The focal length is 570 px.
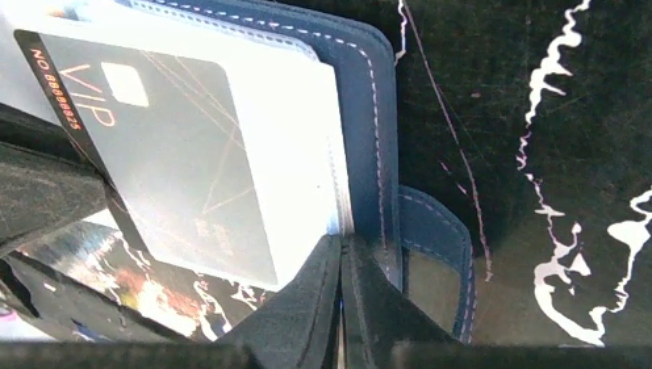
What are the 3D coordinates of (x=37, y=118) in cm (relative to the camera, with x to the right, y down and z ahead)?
(-7.9, -1.8, 15.9)

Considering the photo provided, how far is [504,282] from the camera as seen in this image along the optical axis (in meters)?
0.135

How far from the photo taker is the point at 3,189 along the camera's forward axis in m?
0.143

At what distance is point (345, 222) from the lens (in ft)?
0.447

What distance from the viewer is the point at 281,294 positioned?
0.331 feet

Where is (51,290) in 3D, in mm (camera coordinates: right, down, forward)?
(-179, 70, 381)

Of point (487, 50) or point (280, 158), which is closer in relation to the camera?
point (487, 50)

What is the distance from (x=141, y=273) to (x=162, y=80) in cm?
15.9

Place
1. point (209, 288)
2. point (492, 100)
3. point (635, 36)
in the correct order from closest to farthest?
point (635, 36)
point (492, 100)
point (209, 288)

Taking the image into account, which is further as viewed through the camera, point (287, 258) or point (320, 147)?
point (287, 258)

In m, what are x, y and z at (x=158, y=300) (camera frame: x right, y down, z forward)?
(-0.080, 0.056, 0.279)

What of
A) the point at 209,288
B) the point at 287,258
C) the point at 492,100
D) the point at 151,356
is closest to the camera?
the point at 151,356

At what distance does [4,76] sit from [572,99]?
5.76 inches

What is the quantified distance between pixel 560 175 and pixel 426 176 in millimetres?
29

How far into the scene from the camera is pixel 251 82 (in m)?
0.115

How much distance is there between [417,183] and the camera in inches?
4.95

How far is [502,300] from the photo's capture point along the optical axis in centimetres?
14.0

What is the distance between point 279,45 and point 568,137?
0.054 m

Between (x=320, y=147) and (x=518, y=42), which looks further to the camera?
(x=320, y=147)

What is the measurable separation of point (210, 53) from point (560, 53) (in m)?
0.065

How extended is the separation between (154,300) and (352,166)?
193 millimetres

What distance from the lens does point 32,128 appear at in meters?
0.157

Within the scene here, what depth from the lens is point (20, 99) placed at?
16.4 cm
